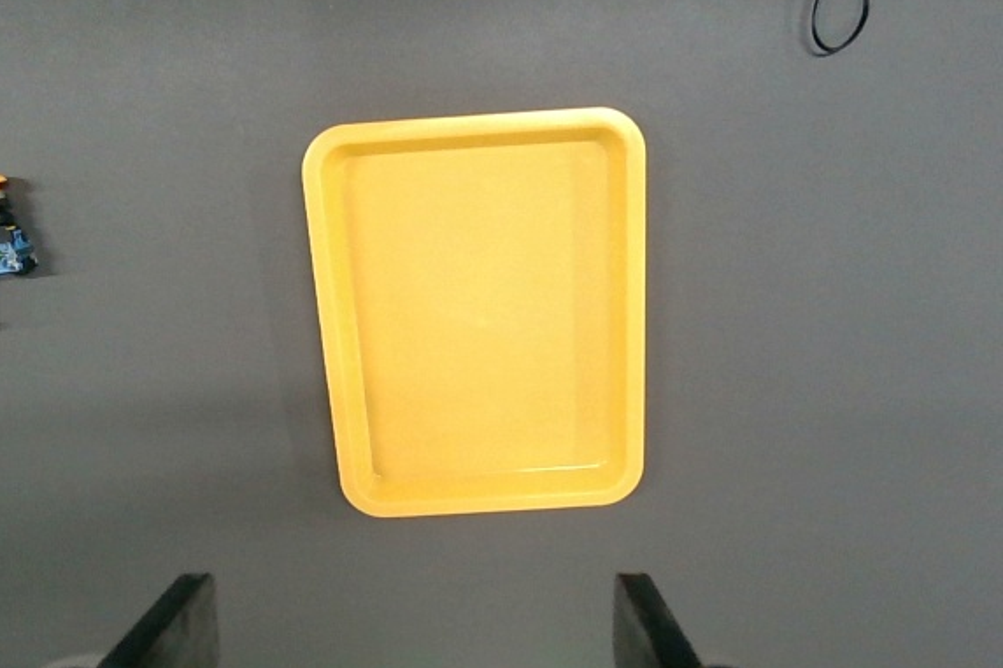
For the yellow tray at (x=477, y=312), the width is 10.4 inches.
